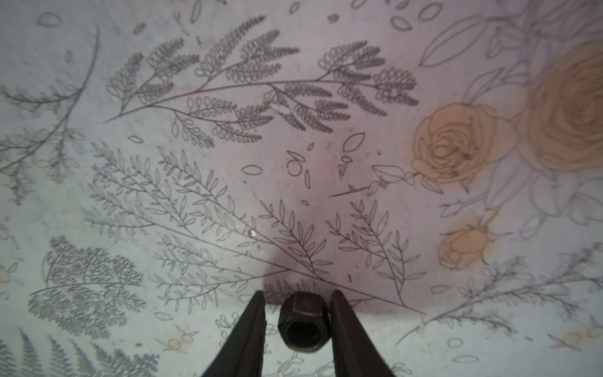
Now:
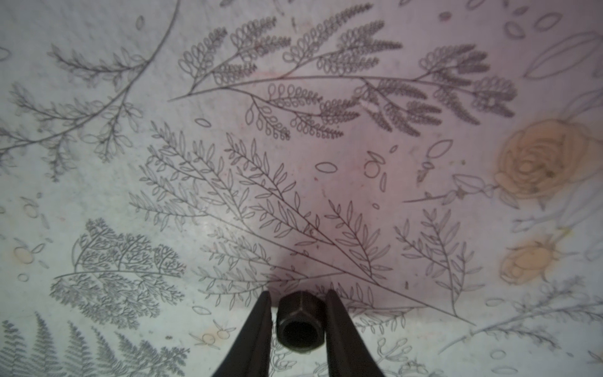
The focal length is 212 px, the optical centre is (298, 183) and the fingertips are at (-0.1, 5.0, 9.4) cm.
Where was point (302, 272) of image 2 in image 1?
[248, 272]
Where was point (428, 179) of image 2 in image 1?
[349, 173]
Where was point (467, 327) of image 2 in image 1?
[418, 317]
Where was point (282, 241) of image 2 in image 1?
[225, 244]
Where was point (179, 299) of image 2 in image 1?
[142, 306]
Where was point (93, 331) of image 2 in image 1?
[70, 343]
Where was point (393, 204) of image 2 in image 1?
[321, 199]
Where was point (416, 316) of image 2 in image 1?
[366, 308]
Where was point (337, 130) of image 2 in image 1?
[255, 134]
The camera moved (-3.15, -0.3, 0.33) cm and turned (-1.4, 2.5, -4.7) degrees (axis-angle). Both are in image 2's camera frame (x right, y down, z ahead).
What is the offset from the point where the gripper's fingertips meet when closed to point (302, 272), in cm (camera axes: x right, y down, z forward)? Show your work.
Same point in image 1: (248, 272)
Lens distortion: small
Without the rotation = (248, 272) rotated by (1.4, -2.5, 4.7) degrees = (232, 262)
Shift in x = 232 − 302 = -70 px
Pixels from centre = 232 − 298 = -66 px
Depth = (focal length × move right − pixels from centre × move ahead) ÷ shift = (212 × (-3.15) − (-66) × 0.33) ÷ (-70) = (-667.8 − (-21.78)) ÷ (-70) = -646.02 ÷ (-70) = 9.2 cm
Right of the camera ≈ 0.2 cm
Down from the camera ≈ 3.6 cm
From the fingertips = (right, down, depth) − fingertips = (0.2, 3.6, 9.2) − (-0.1, 5.0, 9.4) = (0.3, -1.4, -0.2) cm
Between the fingers? maybe
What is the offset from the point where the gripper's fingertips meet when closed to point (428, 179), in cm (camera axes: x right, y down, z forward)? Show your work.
Same point in image 1: (349, 173)
Lens distortion: small
Without the rotation = (349, 173) rotated by (1.4, -2.5, 4.7) degrees = (340, 172)
Shift in x = 340 − 428 = -88 px
Pixels from centre = 340 − 298 = 42 px
Depth = (focal length × move right − pixels from centre × move ahead) ÷ shift = (212 × (-3.15) − 42 × 0.33) ÷ (-88) = (-667.8 − 13.86) ÷ (-88) = -681.66 ÷ (-88) = 7.7 cm
Right of the camera = (x − centre x) × depth ÷ focal length = (428 − 298) × 7.7 ÷ 212 = 4.7 cm
Down from the camera = (y − centre y) × depth ÷ focal length = (179 − 183) × 7.7 ÷ 212 = -0.1 cm
From the fingertips = (right, down, depth) − fingertips = (4.7, -0.1, 7.7) − (-0.1, 5.0, 9.4) = (4.8, -5.1, -1.7) cm
Between the fingers? no
